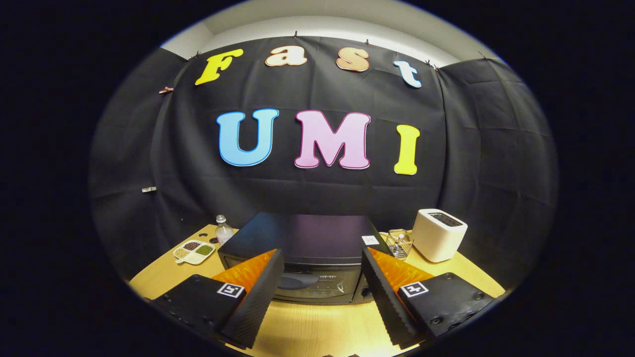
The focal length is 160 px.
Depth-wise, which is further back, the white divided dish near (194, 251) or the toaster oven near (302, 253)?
The white divided dish is the more distant one.
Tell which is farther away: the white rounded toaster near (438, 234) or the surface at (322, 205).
The surface at (322, 205) is deeper.
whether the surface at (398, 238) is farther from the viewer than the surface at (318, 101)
no
